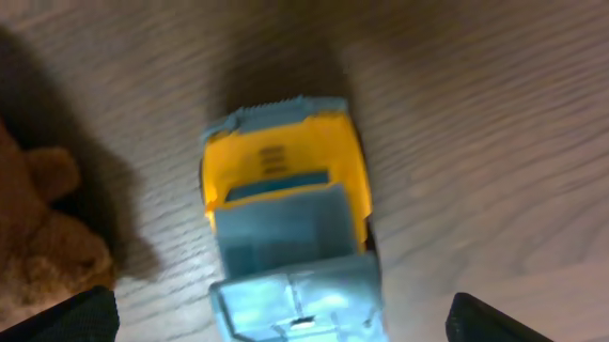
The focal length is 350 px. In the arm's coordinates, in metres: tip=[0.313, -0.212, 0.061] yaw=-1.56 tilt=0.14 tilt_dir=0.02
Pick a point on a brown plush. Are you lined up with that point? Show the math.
Brown plush: pixel (21, 257)
Spot straight below the gripper: (276, 318)
Error right in the picture ≈ -0.092 m
Error up in the picture ≈ 0.002 m
Picture right, in the arm's axes = (cos(yaw), sin(yaw)) = (cos(-1.56), sin(-1.56)) = (0.011, -1.000)
Picture up, in the arm's axes = (-sin(yaw), cos(yaw)) = (1.000, 0.011)
Move = error right × picture right + error up × picture up = -0.092 × (0.011, -1.000) + 0.002 × (1.000, 0.011) = (0.001, 0.092) m
Goal = tip + move = (0.313, -0.212) + (0.001, 0.092) = (0.314, -0.120) m
Length of the move = √(0.001² + 0.092²) = 0.092 m
Lined up (within 0.02 m)? 0.092 ≥ 0.02, so no
